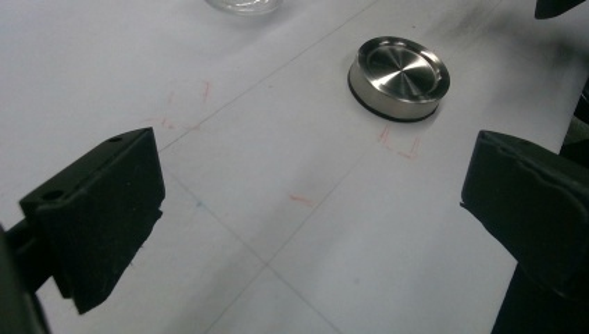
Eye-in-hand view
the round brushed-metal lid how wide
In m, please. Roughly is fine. 0.07 m
